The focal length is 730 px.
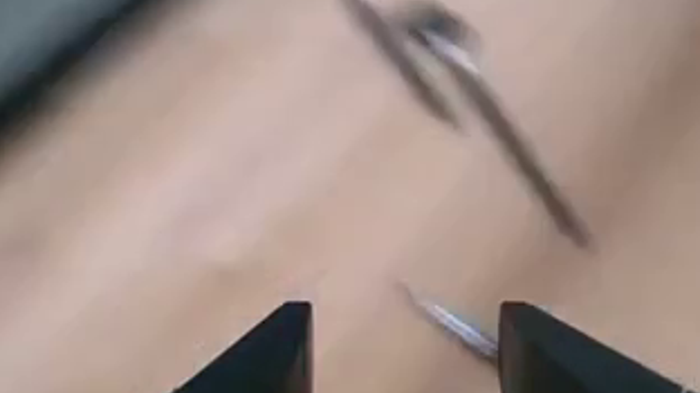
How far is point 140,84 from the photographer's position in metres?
0.38

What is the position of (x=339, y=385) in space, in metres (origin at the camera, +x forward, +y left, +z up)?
(0.258, 0.004, -0.067)

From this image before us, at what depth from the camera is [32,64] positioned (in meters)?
0.38

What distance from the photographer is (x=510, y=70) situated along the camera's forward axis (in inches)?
13.31

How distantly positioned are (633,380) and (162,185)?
0.28m

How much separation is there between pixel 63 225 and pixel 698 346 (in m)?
0.27

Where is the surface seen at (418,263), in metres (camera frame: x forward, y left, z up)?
(0.283, -0.026, -0.026)

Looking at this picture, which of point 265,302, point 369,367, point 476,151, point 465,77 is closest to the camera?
point 369,367

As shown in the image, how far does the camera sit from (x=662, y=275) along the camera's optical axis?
262 millimetres

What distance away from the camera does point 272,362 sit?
0.08m

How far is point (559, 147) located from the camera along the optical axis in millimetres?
306

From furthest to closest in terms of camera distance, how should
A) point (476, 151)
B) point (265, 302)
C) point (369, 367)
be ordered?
point (476, 151) > point (265, 302) > point (369, 367)

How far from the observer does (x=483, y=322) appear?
26.3cm

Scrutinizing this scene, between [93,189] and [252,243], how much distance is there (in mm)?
90

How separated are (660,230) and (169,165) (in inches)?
8.42

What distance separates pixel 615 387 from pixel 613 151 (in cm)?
24.1

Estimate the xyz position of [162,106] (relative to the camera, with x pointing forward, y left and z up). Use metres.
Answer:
(0.366, 0.094, 0.045)

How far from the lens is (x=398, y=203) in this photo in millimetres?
303

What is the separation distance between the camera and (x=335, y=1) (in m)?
0.39

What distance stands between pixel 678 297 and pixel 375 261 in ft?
0.36

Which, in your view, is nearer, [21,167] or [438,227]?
[438,227]

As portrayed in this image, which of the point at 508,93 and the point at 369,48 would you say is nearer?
the point at 508,93

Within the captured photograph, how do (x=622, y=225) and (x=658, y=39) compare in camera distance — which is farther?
(x=658, y=39)
